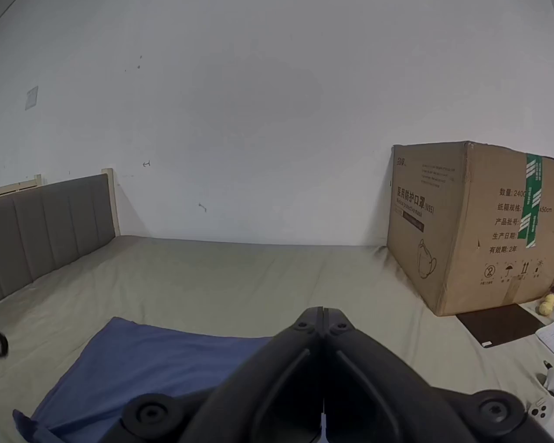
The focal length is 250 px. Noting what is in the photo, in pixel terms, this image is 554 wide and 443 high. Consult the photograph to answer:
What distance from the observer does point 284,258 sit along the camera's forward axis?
103.9 cm

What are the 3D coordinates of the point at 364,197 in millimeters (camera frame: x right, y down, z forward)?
(415, -112, 1131)

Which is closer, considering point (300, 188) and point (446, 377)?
point (446, 377)

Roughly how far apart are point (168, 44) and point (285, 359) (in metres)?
1.50

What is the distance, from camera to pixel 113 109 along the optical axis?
1.17m

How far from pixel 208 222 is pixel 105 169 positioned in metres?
0.72

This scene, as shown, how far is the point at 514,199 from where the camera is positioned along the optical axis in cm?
45.4

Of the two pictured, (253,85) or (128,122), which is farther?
(128,122)

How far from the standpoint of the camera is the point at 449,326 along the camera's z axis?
0.52 metres

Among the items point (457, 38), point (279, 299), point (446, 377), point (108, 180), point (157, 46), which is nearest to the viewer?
point (446, 377)

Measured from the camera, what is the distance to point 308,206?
3.860ft

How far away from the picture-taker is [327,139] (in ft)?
3.55

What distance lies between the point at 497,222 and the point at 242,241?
1.10 m

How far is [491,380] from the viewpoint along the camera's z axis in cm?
31.3

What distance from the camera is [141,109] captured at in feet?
3.78

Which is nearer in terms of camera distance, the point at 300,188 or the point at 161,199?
the point at 300,188

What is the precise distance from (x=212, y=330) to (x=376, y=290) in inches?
20.73

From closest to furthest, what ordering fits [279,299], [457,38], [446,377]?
[446,377] → [279,299] → [457,38]

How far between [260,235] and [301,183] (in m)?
0.33

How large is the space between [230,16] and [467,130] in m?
1.37

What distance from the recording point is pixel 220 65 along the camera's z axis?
1.05m

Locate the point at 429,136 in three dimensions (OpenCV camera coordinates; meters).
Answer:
(0.731, -0.417, 1.001)

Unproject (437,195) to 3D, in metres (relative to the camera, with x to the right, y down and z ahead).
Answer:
(0.473, -0.074, 0.628)
